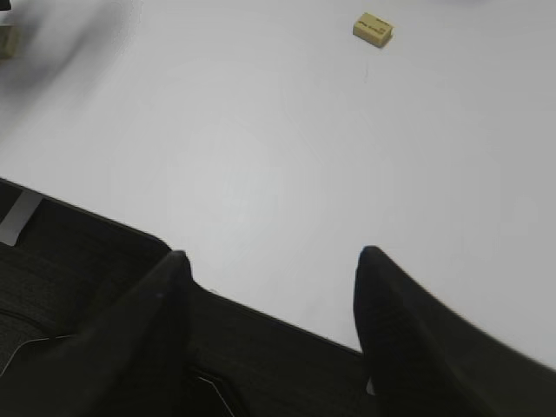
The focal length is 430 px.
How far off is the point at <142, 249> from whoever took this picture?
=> about 1.043m
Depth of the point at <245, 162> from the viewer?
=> about 0.355m
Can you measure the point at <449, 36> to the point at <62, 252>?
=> about 0.986m
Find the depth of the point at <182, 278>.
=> about 0.106m
